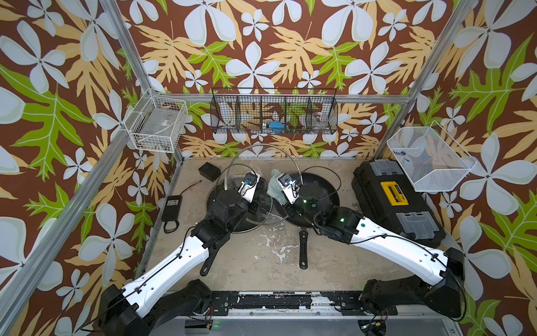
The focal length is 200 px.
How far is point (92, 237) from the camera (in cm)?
61.8
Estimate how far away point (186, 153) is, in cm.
124.4
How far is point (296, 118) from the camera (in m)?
1.052
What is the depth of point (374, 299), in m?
0.629
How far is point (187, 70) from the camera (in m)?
0.872
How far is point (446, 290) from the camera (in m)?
0.391
